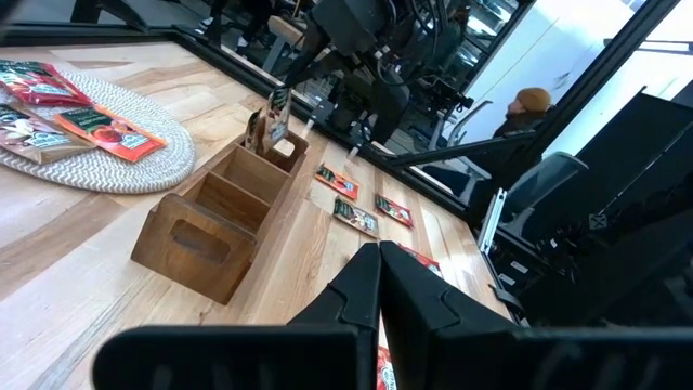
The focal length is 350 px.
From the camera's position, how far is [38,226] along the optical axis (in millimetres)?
236

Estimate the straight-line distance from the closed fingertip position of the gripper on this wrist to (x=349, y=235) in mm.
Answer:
353

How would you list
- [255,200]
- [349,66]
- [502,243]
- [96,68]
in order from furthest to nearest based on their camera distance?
[502,243], [96,68], [349,66], [255,200]

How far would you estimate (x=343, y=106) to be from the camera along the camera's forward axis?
71.2 centimetres

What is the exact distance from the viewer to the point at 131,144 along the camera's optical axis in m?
0.336

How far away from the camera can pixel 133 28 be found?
0.573 m

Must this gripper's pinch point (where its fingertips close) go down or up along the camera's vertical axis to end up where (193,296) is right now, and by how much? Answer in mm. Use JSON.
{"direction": "down", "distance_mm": 54}

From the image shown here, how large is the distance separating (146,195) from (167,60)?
1.257 feet

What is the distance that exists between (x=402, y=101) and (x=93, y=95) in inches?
12.87

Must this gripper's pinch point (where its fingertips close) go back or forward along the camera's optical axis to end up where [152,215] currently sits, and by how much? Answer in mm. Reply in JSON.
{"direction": "forward", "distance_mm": 128}

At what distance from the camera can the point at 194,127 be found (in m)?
0.461

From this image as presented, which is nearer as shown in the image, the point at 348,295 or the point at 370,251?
the point at 348,295

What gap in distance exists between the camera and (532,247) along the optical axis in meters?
0.871

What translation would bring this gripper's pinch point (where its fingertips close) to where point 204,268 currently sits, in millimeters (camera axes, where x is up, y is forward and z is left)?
(-31, 145, 116)

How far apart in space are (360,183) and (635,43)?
0.550 metres

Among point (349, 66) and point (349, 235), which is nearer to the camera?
point (349, 66)

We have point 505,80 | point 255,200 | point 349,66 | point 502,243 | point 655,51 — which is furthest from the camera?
point 505,80

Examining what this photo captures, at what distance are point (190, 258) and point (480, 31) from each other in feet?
12.466

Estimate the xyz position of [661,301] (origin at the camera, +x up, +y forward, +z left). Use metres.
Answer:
(-0.192, 0.647, -0.582)

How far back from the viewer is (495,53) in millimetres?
3442

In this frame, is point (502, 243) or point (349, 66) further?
point (502, 243)

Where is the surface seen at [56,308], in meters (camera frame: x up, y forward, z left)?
(-0.064, 0.204, 0.172)

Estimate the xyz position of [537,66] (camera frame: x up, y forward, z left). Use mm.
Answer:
(1304, 3432, -1862)

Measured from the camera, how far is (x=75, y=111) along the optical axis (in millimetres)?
331

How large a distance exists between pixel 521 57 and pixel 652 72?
1064 millimetres

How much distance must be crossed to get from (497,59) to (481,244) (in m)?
3.343

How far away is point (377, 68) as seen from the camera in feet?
1.096
